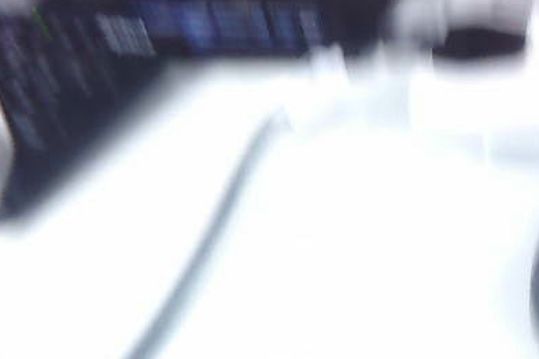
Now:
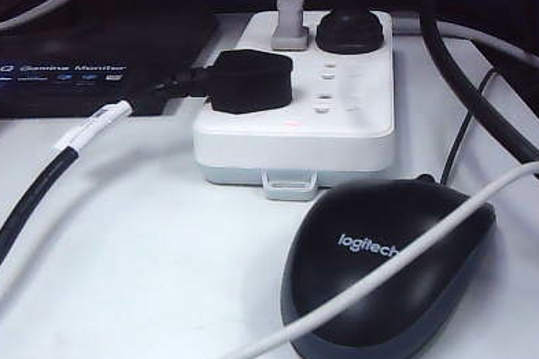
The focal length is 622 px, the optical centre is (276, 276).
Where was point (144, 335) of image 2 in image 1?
[371, 310]
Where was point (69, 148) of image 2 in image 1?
[280, 102]
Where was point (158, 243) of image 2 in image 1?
[373, 208]
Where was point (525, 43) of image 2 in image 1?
out of view
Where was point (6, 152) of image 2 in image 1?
[206, 100]
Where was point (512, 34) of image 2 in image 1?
out of view
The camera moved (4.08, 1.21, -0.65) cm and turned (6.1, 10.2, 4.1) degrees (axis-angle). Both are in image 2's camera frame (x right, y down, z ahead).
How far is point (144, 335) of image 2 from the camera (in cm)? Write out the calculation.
Match in image 1: (371, 310)
Lens distortion: small
Corrected for the turn = (371, 310) rotated by (-6.1, -10.2, -4.1) degrees = (265, 373)
Parallax in x = 265 - 144 = 121 px
Pixels from centre = 265 - 276 = -11 px
Depth = (focal length * move right - pixels from centre * move ahead) / parallax = (622 * 4.08 - (-11) * (-0.65)) / 121 = (2537.76 - 7.15) / 121 = 2530.61 / 121 = 20.9 cm
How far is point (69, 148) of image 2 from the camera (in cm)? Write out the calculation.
Match in image 1: (280, 102)
Lens distortion: small
Corrected for the turn = (280, 102) rotated by (-6.1, -10.2, -4.1) degrees = (159, 174)
Parallax in x = 159 - 69 = 90 px
Pixels from centre = 159 - 276 = -117 px
Depth = (focal length * move right - pixels from centre * move ahead) / parallax = (622 * 4.08 - (-117) * (-0.65)) / 90 = (2537.76 - 76.05) / 90 = 2461.71 / 90 = 27.4 cm
